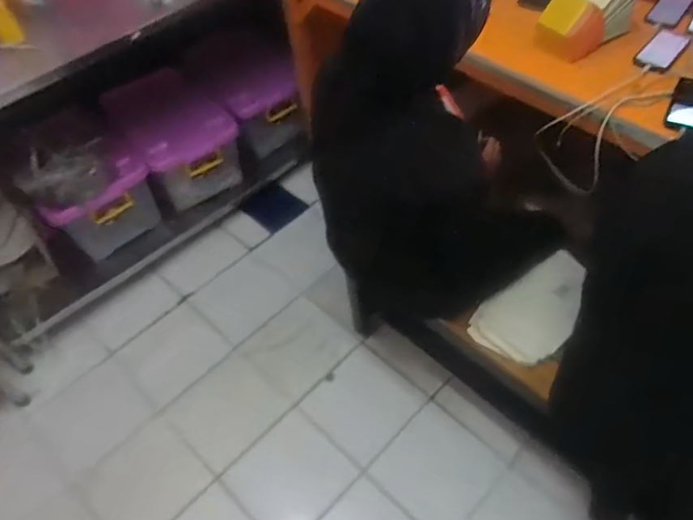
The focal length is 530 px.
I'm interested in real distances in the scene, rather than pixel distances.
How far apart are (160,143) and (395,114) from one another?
1.008 metres

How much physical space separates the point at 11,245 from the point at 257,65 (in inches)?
40.69

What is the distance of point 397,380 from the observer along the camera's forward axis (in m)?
1.684

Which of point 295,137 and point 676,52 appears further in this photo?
point 295,137

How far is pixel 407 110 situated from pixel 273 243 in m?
1.054

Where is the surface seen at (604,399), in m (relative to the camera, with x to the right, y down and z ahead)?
(0.716, 0.388, 1.423)

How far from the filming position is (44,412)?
185.2cm

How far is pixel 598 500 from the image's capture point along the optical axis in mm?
1369

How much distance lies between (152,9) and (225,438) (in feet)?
4.279

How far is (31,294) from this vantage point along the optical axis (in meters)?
1.843

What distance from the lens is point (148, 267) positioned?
6.546 ft

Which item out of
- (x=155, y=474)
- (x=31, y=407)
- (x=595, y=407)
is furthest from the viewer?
(x=31, y=407)

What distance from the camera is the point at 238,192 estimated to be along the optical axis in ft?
6.996

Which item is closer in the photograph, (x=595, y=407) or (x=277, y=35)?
(x=595, y=407)

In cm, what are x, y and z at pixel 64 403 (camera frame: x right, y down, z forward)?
(-96.1, 49.3, 186.8)

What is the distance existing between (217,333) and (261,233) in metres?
0.429

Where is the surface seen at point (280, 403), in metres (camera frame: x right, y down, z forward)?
(-0.205, 0.450, 1.665)

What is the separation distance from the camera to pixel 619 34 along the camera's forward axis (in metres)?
1.317

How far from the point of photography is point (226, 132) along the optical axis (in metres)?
2.053

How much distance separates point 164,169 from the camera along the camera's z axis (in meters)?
1.946

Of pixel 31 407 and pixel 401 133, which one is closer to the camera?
pixel 401 133

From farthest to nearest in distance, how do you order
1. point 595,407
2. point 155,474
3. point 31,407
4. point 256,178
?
point 256,178 > point 31,407 > point 155,474 > point 595,407

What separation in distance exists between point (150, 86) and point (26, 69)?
15.95 inches
